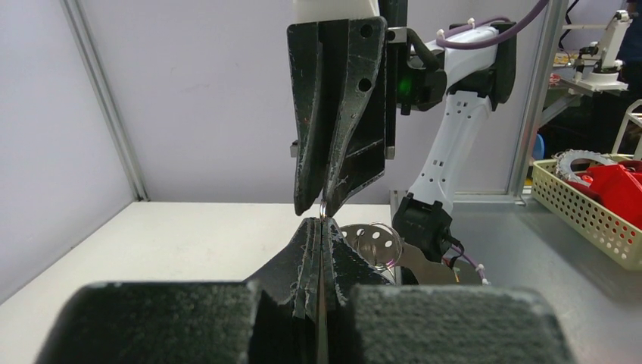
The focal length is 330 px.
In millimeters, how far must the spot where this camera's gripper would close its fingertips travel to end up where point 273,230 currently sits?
580

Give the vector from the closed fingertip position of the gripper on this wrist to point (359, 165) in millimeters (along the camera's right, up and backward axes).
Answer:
(22, 31, -46)

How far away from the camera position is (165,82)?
0.782 meters

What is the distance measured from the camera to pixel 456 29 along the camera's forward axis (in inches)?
16.80

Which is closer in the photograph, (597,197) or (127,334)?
(127,334)

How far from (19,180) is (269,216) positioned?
48.8 cm

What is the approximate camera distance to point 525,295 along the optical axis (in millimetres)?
34

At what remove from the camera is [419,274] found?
0.524m

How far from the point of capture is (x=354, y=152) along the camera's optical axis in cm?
19.0

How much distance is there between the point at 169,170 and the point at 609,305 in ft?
3.170

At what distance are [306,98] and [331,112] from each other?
16 mm

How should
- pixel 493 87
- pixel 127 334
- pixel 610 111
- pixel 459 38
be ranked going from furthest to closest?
pixel 610 111 → pixel 493 87 → pixel 459 38 → pixel 127 334

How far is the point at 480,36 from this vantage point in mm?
427

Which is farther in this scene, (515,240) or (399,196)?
(399,196)

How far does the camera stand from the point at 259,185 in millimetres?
880

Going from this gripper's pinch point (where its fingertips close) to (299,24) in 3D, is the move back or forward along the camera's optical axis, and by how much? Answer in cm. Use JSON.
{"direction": "forward", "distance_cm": 4.0}

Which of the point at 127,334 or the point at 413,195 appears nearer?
the point at 127,334

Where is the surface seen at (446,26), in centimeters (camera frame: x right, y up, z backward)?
(24.5, 32.4, -65.9)

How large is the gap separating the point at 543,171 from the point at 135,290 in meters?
0.861

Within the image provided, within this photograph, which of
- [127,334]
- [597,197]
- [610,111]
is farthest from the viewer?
[610,111]

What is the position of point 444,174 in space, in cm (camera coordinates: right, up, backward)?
(17.9, 1.9, -49.4)

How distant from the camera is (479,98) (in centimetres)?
48.5

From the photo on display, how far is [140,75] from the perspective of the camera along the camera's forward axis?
0.781m

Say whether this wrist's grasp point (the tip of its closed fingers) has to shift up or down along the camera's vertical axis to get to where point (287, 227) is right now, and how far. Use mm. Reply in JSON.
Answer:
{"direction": "down", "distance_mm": 71}

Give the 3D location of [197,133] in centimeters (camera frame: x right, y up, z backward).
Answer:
(-32.5, 13.6, -83.4)

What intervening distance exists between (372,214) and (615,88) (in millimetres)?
1600

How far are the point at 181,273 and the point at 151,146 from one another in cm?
41.9
